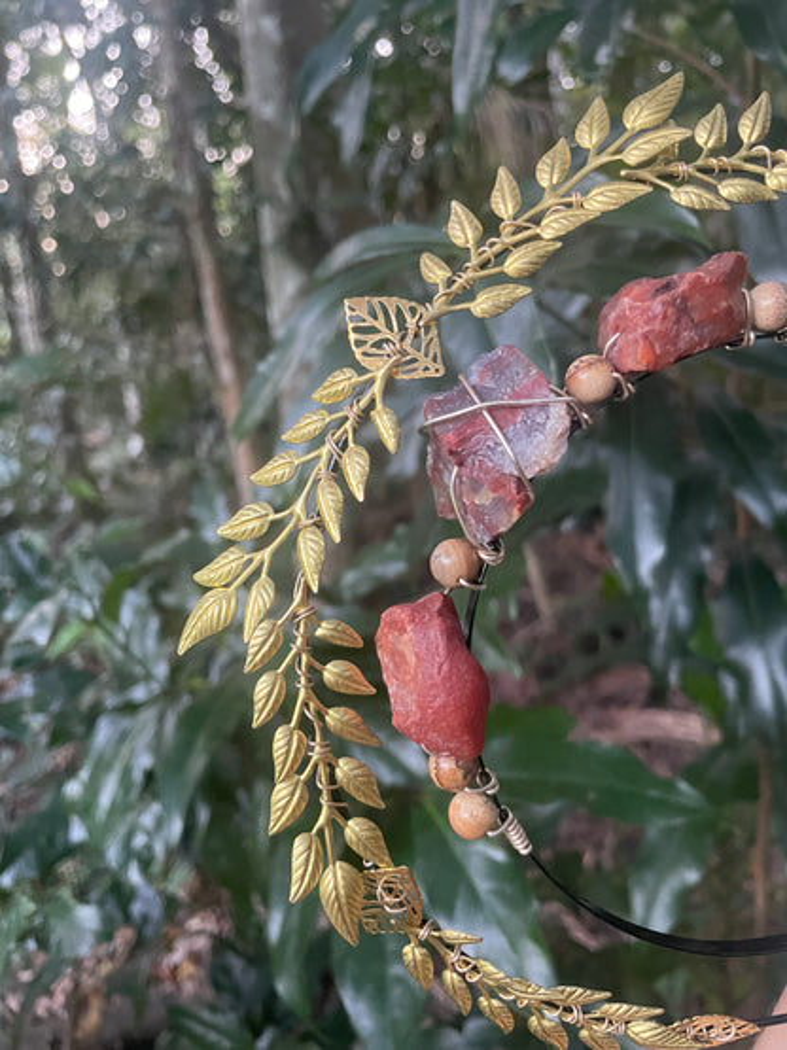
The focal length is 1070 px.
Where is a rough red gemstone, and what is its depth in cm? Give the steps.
Position in the image: (485, 449)
Edge pixels: (468, 536), (523, 354)
Span in the image = √((523 - 468)² + (536 - 354)²) = 190 px
Real span ≈ 3.0 cm
Depth = focal length · real span / span in the image = 1070 · 3.0 / 190 = 16.9 cm
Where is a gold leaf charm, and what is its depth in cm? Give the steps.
Position in the image: (394, 337)
Edge pixels: (345, 307), (443, 367)
Span in the image = √((443 - 345)² + (367 - 307)²) = 115 px
Real span ≈ 1.9 cm
Depth = focal length · real span / span in the image = 1070 · 1.9 / 115 = 17.7 cm
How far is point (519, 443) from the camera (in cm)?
17.0
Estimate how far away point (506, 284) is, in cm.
18.7
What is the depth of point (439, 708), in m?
0.169
